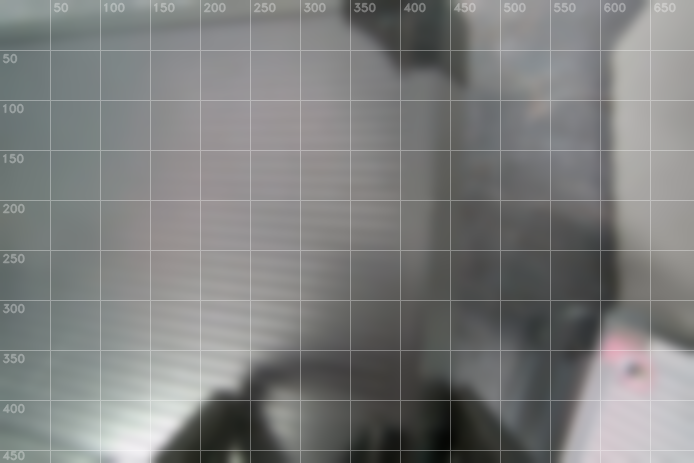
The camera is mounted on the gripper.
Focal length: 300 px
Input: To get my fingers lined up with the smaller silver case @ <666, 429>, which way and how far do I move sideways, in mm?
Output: 109 mm right
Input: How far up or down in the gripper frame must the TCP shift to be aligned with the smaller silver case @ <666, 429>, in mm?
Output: 8 mm down
